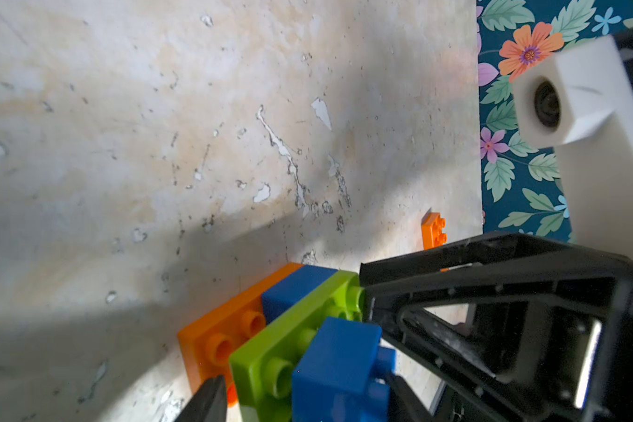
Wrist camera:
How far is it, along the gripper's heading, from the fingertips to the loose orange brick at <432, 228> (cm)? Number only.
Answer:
21.0
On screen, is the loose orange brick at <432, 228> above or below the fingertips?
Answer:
above
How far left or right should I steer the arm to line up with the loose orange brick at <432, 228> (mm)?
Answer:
right by 124
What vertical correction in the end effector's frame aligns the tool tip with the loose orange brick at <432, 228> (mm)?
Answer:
down by 65
